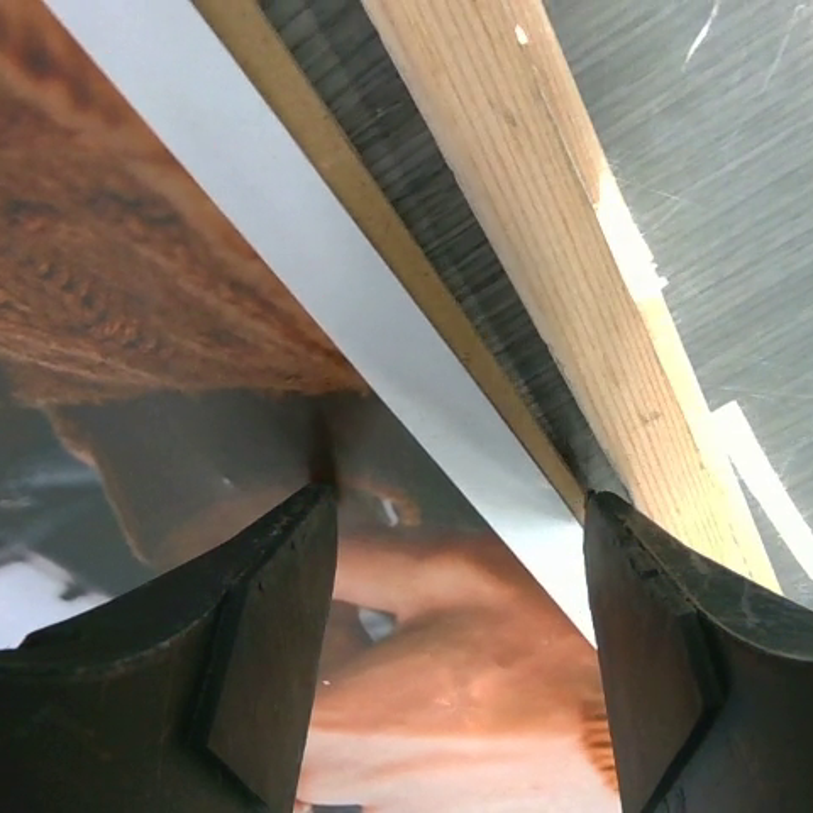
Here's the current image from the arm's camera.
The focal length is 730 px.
Along the gripper's pointing direction, the tan strip located at (473,51) lies ahead of the fingertips by 25 millimeters.
In the left-right direction, the tan strip located at (473,51) is displaced from the claw by 3 millimeters right.
